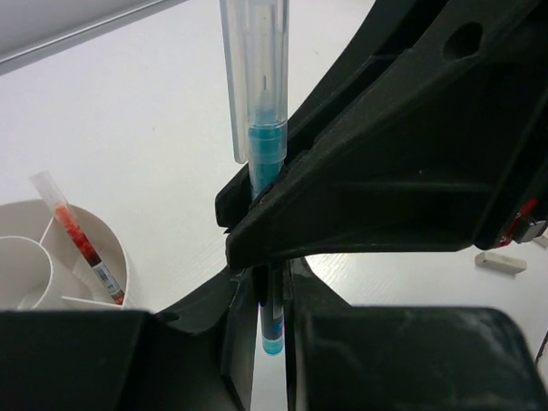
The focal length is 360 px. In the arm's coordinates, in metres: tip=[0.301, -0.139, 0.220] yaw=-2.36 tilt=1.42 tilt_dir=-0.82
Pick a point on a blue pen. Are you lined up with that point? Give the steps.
Blue pen: pixel (255, 14)
Spot straight below the gripper: (270, 251)
Gap right in the picture ≈ -0.016 m
Gap up in the picture ≈ 0.011 m
Picture right, in the arm's axes = (cos(yaw), sin(yaw)) = (cos(-2.36), sin(-2.36)) = (-0.710, -0.704)
Picture up, in the arm's axes = (-sin(yaw), cos(yaw)) = (0.704, -0.710)
Move = gap right × picture right + gap up × picture up = -0.016 × (-0.710, -0.704) + 0.011 × (0.704, -0.710) = (0.019, 0.003) m
Goal = tip + move = (0.301, -0.139) + (0.019, 0.003) = (0.320, -0.136) m
Distance to move = √(0.019² + 0.003²) = 0.019 m
Lined up (within 0.02 m)? 0.019 < 0.02, so yes
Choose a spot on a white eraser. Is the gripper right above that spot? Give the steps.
White eraser: pixel (513, 266)
Spot straight below the gripper: (270, 251)
Gap right in the picture ≈ 0.319 m
Gap up in the picture ≈ 0.097 m, ignoring height (the point only appears below the landing spot because of the viewpoint)
Picture right, in the arm's axes = (cos(yaw), sin(yaw)) = (cos(-2.36), sin(-2.36)) = (-0.710, -0.704)
Picture up, in the arm's axes = (-sin(yaw), cos(yaw)) = (0.704, -0.710)
Move = gap right × picture right + gap up × picture up = 0.319 × (-0.710, -0.704) + 0.097 × (0.704, -0.710) = (-0.158, -0.293) m
Goal = tip + move = (0.301, -0.139) + (-0.158, -0.293) = (0.143, -0.432) m
Distance to move = √((-0.158)² + (-0.293)²) = 0.333 m
Lined up (within 0.02 m)? 0.333 ≥ 0.02, so no
